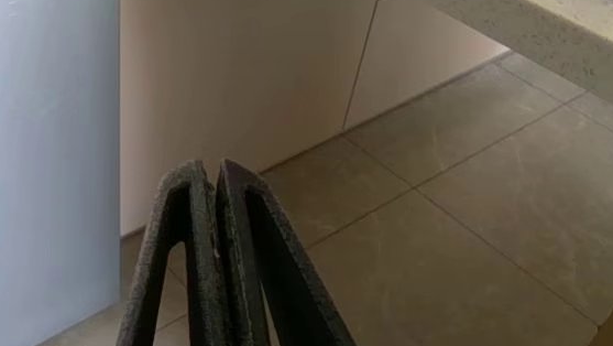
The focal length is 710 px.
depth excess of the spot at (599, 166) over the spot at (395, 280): 0.37 m
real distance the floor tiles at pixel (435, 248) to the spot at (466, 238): 0.08 m
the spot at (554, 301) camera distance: 1.50 m
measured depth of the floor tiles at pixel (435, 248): 1.55 m
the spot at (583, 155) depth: 1.86 m
